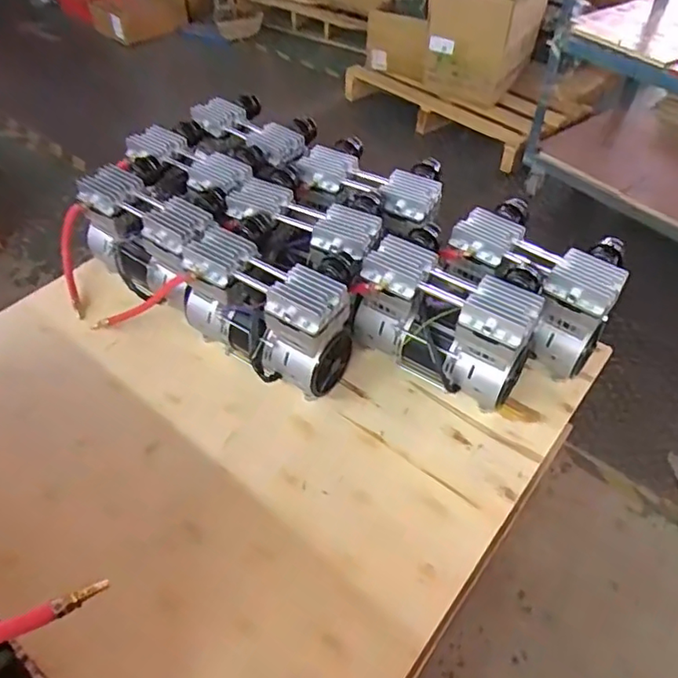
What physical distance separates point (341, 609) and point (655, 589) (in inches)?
29.44

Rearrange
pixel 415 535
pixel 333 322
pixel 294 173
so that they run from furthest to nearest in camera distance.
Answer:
pixel 294 173 → pixel 333 322 → pixel 415 535

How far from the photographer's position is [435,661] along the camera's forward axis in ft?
3.46

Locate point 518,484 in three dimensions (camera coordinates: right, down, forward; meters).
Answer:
(0.286, 0.233, 0.910)

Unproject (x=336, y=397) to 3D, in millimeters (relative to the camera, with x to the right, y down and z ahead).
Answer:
(-5, 106, 1029)

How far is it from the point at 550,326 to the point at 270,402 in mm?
506

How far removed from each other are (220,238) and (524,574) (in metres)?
0.90

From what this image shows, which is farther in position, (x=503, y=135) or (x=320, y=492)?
(x=503, y=135)

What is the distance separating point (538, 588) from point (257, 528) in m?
0.66

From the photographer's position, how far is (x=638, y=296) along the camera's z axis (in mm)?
2123

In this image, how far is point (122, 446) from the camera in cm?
93.7

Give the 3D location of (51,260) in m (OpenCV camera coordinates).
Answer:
(-0.980, -0.266, 1.940)

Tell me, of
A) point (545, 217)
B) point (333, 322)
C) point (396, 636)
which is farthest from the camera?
point (545, 217)

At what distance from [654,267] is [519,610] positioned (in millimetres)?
1507

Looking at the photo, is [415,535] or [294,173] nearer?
[415,535]

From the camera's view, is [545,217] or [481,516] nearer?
[481,516]

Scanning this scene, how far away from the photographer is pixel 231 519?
827 millimetres

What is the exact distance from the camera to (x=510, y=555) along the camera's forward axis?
1.20 metres

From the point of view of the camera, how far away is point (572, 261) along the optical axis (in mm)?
966

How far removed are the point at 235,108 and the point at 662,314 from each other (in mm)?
1634

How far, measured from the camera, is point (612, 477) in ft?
4.43

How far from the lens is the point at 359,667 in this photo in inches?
27.78

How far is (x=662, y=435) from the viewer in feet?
4.66
